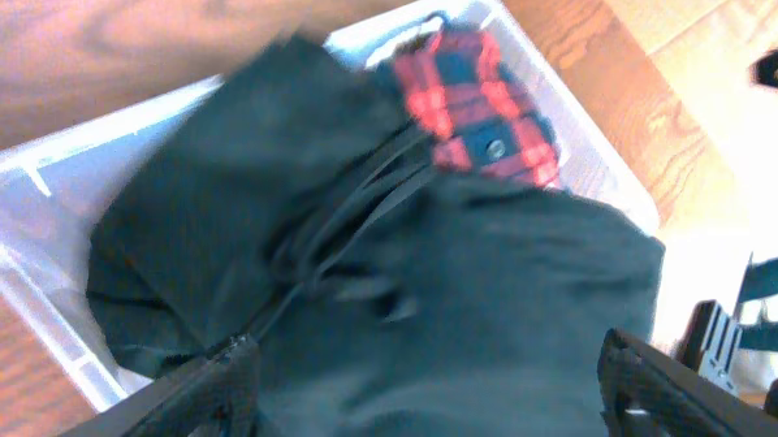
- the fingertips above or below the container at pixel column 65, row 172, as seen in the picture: Below.
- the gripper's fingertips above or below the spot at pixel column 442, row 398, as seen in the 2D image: Above.
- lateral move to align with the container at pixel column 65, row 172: 6.4 inches left.
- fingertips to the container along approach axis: 4.3 inches.
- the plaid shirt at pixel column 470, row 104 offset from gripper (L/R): 1.4 inches right.
